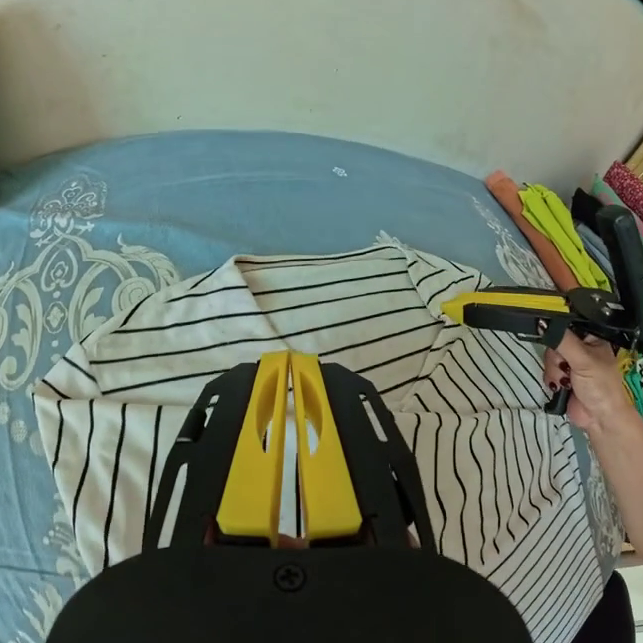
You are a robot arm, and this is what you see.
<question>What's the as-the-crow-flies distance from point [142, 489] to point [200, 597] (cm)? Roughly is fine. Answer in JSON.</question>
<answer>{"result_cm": 21}</answer>
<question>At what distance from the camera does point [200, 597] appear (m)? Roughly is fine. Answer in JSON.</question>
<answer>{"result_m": 0.03}</answer>
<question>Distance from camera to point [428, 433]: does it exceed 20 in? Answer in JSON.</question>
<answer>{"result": false}</answer>
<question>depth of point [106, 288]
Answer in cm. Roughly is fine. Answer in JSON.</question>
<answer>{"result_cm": 27}</answer>
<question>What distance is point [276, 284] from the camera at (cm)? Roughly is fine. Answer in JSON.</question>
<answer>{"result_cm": 33}</answer>
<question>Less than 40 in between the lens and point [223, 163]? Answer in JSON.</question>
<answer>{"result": true}</answer>
